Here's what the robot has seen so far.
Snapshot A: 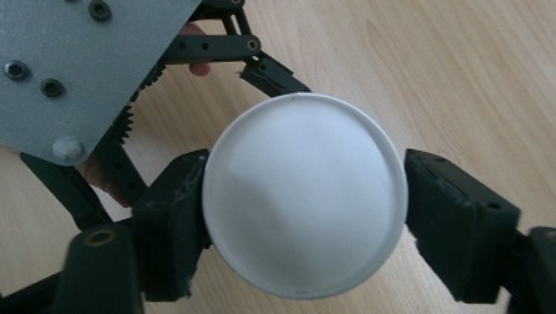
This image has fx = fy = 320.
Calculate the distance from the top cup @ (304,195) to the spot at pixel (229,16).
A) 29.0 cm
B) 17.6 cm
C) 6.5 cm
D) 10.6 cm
D
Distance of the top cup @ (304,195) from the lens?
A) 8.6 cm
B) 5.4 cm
A
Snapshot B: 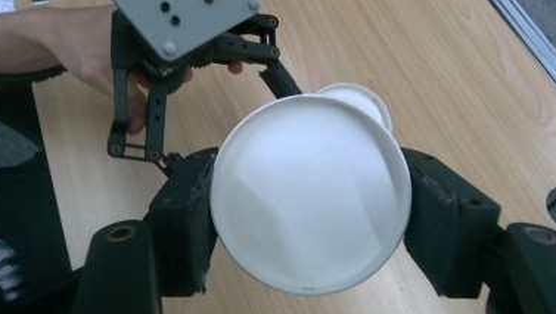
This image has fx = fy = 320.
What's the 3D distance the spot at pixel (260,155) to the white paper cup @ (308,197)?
1.7 cm
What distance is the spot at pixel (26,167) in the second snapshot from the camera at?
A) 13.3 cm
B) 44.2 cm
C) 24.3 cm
B
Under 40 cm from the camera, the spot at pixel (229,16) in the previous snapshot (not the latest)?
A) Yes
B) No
A
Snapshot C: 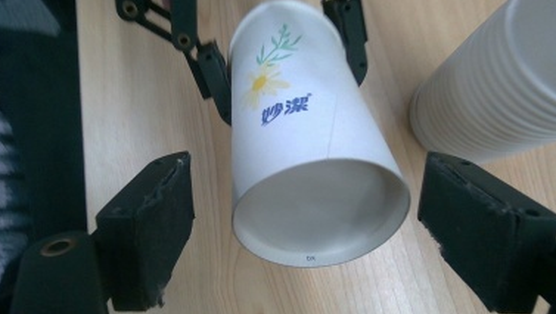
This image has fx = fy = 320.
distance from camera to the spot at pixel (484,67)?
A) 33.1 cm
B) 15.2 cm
B
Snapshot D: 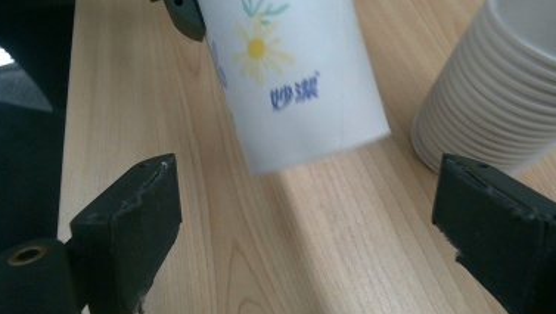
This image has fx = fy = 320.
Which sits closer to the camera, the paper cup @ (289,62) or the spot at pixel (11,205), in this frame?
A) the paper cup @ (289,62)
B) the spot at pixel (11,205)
A
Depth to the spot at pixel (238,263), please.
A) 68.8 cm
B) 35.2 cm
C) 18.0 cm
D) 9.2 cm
C
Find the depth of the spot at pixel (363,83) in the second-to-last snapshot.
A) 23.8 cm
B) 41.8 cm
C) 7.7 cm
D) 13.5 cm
A
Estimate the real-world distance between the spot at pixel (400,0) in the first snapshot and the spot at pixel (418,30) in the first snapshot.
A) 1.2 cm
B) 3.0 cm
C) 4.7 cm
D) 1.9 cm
B
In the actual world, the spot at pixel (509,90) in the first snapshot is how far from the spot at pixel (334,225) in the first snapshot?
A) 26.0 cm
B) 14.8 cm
A
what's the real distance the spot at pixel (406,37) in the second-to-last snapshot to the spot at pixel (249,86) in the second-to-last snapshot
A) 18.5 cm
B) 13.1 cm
A
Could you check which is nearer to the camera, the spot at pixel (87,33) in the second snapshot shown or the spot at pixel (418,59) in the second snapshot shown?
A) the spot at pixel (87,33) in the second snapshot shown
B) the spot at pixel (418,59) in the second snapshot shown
A
